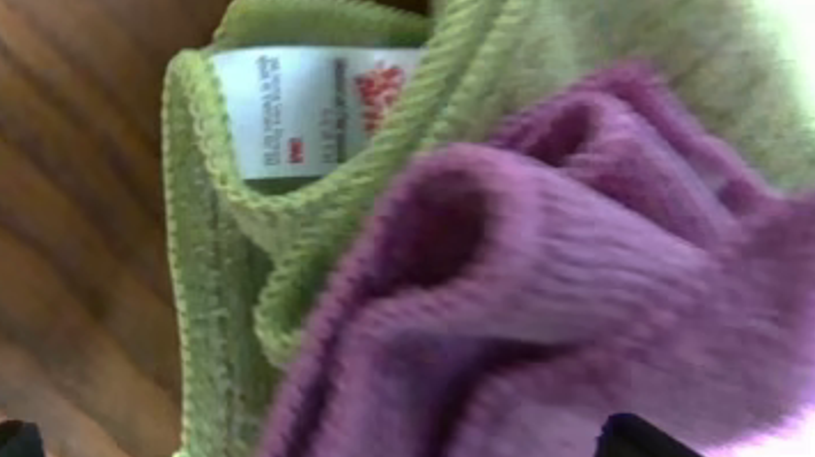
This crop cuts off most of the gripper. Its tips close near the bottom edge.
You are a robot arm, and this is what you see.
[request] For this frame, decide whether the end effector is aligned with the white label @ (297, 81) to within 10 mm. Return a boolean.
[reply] false
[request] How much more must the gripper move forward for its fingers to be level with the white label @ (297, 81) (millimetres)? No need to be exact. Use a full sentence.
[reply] In the gripper's forward direction, the gap from the tips to the white label @ (297, 81) measures 43 mm.
